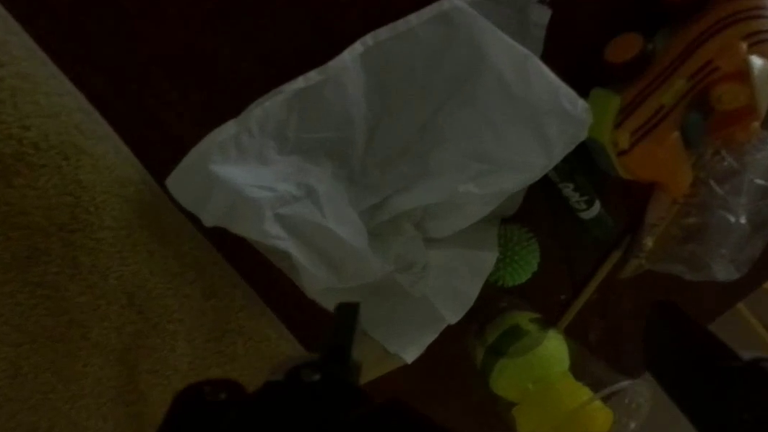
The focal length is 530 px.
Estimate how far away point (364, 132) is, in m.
0.251
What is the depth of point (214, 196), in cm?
22.0
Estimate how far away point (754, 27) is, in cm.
26.5
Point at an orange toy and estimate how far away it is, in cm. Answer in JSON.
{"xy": [696, 99], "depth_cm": 28.1}
